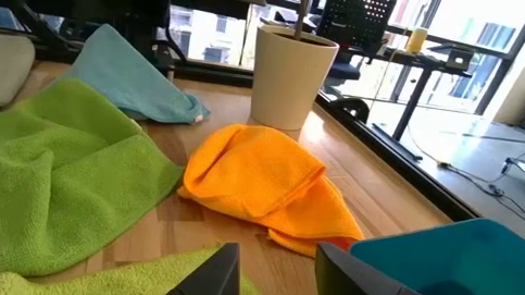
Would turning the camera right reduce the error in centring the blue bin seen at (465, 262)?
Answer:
yes
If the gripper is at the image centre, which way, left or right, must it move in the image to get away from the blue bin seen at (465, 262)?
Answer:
left
